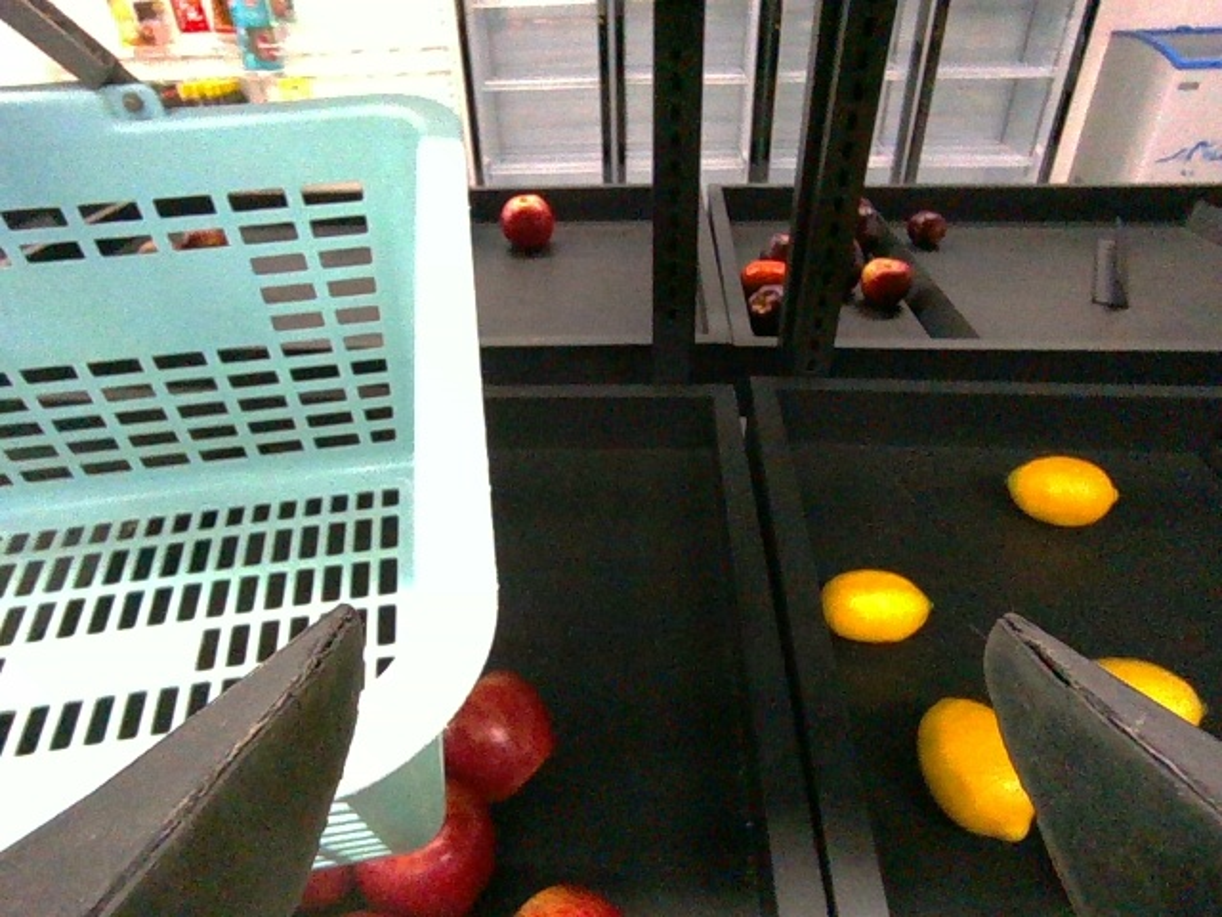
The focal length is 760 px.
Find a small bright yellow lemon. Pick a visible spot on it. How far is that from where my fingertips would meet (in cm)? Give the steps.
Where the fingertips would meet: pixel (671, 638), depth ≈ 10.0 cm
Small bright yellow lemon: pixel (1058, 488), depth ≈ 71.6 cm
Forward = object depth - fingertip depth = 71.6 - 10.0 = 61.6 cm
Right of the fingertips ≈ 41.6 cm
Down from the fingertips ≈ -0.3 cm
Distance = √(forward² + right² + down²) = √(61.6² + 41.6² + (-0.3)²) = 74.3 cm
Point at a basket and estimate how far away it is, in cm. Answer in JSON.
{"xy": [243, 449], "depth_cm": 42.7}
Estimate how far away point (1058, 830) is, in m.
0.088
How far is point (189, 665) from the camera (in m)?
0.369
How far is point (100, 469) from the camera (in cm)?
41.7
